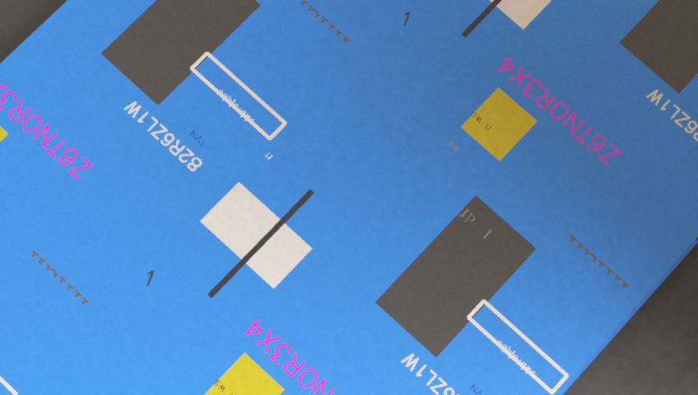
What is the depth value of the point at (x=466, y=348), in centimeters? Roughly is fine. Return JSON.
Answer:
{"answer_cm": 41}
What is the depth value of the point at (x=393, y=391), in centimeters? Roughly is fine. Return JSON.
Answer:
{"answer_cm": 41}
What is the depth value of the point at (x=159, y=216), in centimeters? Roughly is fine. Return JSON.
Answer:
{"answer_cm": 41}
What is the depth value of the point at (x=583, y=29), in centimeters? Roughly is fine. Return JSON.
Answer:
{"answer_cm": 43}
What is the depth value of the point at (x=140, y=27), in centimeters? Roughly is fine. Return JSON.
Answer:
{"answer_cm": 43}
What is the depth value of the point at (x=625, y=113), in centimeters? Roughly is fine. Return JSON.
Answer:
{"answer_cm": 43}
